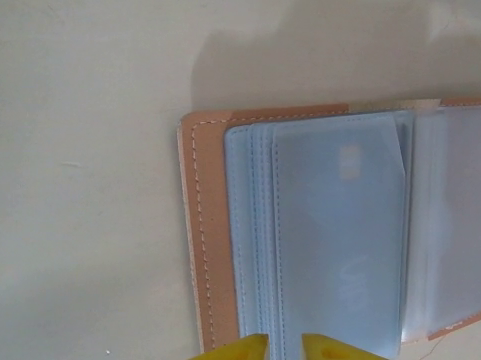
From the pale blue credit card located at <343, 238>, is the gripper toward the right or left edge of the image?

left

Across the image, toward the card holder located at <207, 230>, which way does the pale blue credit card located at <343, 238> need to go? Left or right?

left

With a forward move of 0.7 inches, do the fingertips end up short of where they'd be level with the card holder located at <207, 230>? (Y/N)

Y

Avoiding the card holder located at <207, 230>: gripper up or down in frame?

down

